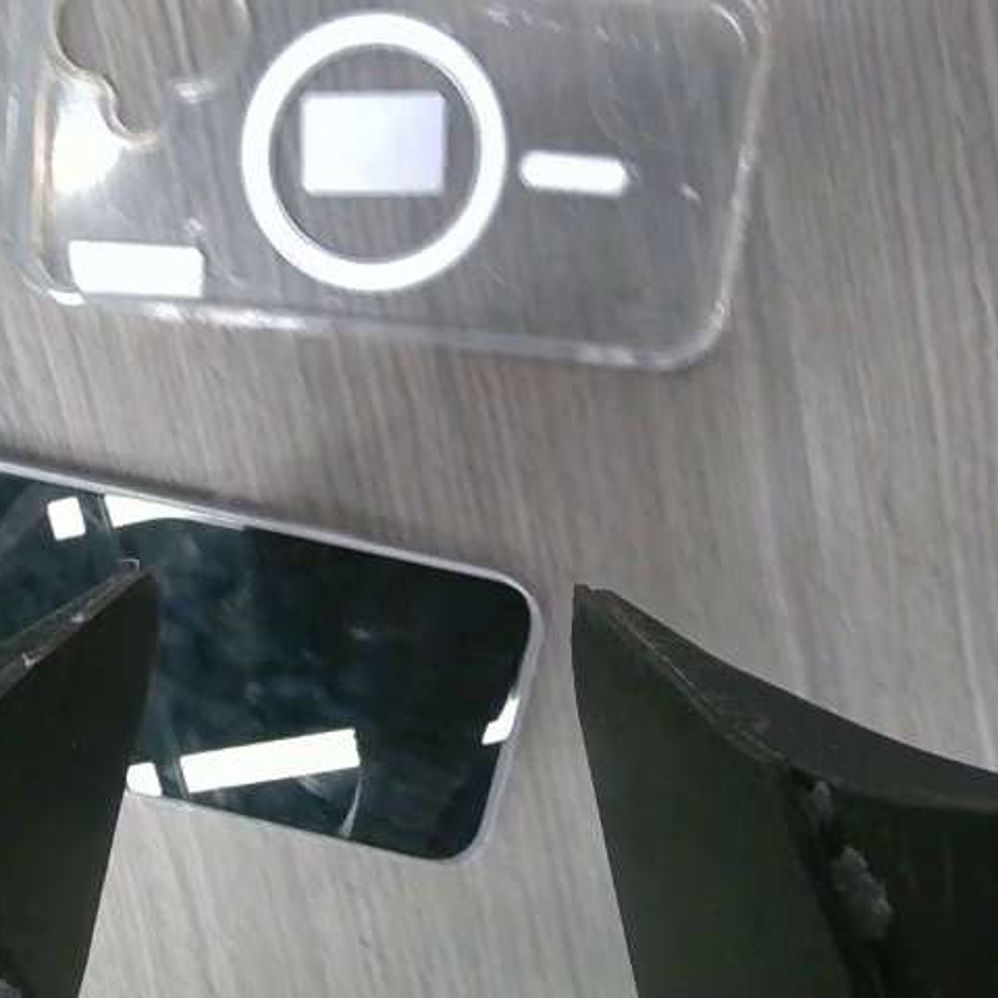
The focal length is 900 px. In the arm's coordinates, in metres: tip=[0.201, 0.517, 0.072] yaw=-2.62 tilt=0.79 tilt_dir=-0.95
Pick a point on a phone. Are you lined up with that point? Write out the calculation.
Phone: pixel (344, 664)
Where the gripper would land, going straight down: (386, 556)
Gap right in the picture ≈ -0.009 m
Gap up in the picture ≈ -0.025 m
Picture right, in the arm's axes = (cos(yaw), sin(yaw)) = (cos(-2.62), sin(-2.62)) = (-0.867, -0.498)
Picture up, in the arm's axes = (-sin(yaw), cos(yaw)) = (0.498, -0.867)
Move = gap right · picture right + gap up · picture up = -0.009 · (-0.867, -0.498) + (-0.025) · (0.498, -0.867) = (-0.005, 0.026) m
Goal = tip + move = (0.201, 0.517) + (-0.005, 0.026) = (0.196, 0.543) m
Distance to move = √((-0.005)² + 0.026²) = 0.026 m
Lined up (within 0.02 m)? 0.026 ≥ 0.02, so no
